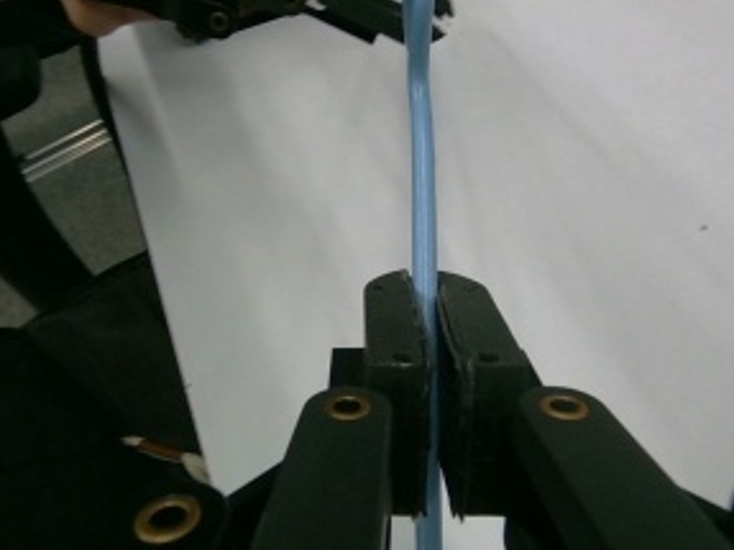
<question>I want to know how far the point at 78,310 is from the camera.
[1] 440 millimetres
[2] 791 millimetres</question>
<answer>1</answer>
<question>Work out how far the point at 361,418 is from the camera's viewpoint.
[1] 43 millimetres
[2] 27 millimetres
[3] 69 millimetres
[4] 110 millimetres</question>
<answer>3</answer>
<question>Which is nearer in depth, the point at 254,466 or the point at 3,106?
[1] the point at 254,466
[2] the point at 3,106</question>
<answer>1</answer>
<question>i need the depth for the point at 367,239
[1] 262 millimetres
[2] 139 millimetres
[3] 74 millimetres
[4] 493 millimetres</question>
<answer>1</answer>
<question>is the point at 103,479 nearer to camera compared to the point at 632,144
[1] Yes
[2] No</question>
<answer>2</answer>
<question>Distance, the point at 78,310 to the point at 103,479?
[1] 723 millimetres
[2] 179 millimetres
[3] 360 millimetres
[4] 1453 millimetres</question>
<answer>2</answer>
